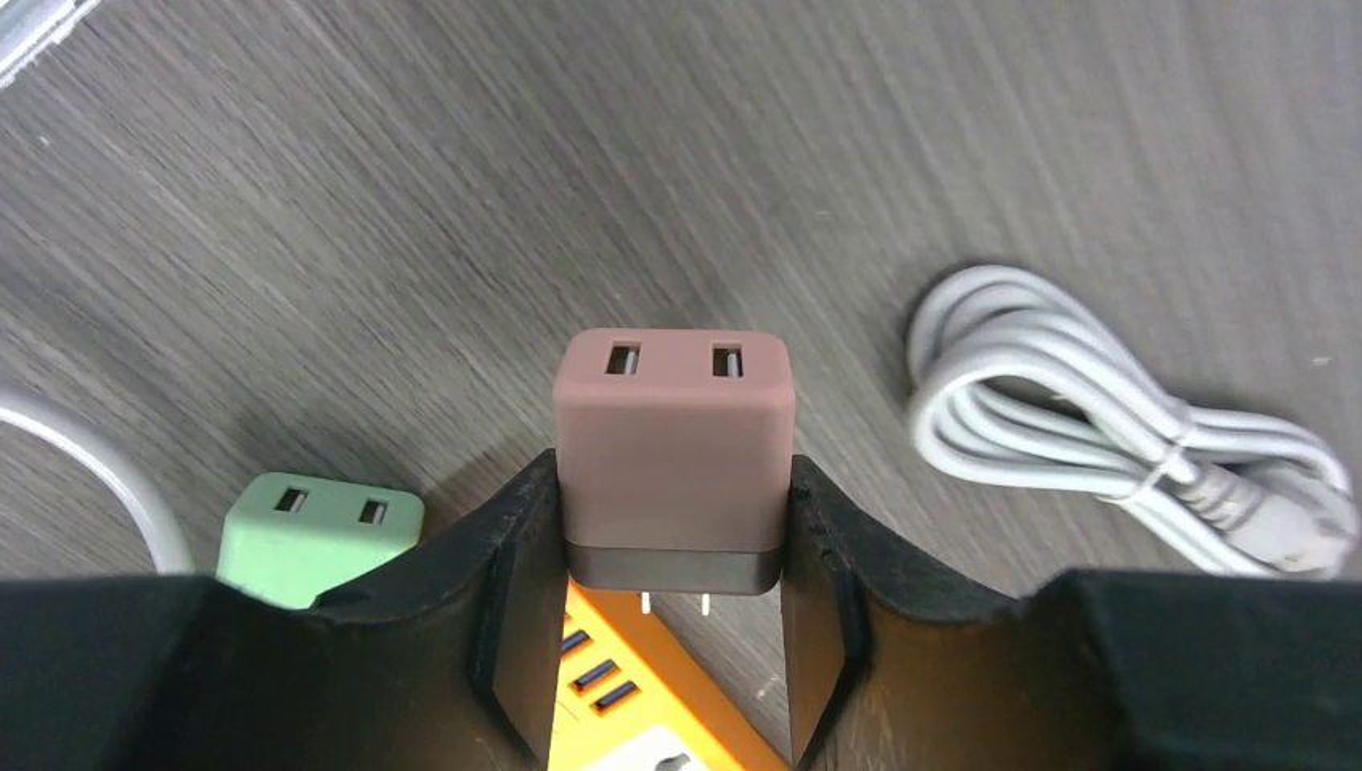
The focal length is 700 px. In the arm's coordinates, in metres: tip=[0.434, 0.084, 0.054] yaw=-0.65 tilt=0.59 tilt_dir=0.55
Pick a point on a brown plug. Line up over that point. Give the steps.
Brown plug: at (673, 397)
Going straight down, the gripper lands at: (669, 473)
Gap right in the picture ≈ -0.006 m
Gap up in the picture ≈ 0.027 m
Picture right, in the arm's axes = (cos(yaw), sin(yaw)) = (cos(-0.65), sin(-0.65)) = (0.796, -0.605)
Picture up, in the arm's axes = (-sin(yaw), cos(yaw)) = (0.605, 0.796)
Move = gap right · picture right + gap up · picture up = -0.006 · (0.796, -0.605) + 0.027 · (0.605, 0.796) = (0.012, 0.025) m
New position = tip + move = (0.434, 0.084) + (0.012, 0.025) = (0.446, 0.109) m
Length of the move = √(0.012² + 0.025²) = 0.028 m
Lined up before the move (within 0.02 m)? 0.028 ≥ 0.02, so no
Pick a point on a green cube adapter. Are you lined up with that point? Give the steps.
Green cube adapter: at (313, 530)
Going straight down, the gripper lands at: (669, 473)
Gap right in the picture ≈ -0.077 m
Gap up in the picture ≈ -0.013 m
Picture right, in the arm's axes = (cos(yaw), sin(yaw)) = (cos(-0.65), sin(-0.65)) = (0.796, -0.605)
Picture up, in the arm's axes = (-sin(yaw), cos(yaw)) = (0.605, 0.796)
Move = gap right · picture right + gap up · picture up = -0.077 · (0.796, -0.605) + (-0.013) · (0.605, 0.796) = (-0.069, 0.036) m
New position = tip + move = (0.434, 0.084) + (-0.069, 0.036) = (0.365, 0.120) m
Length of the move = √((-0.069)² + 0.036²) = 0.078 m
Lined up (within 0.02 m)? 0.078 ≥ 0.02, so no
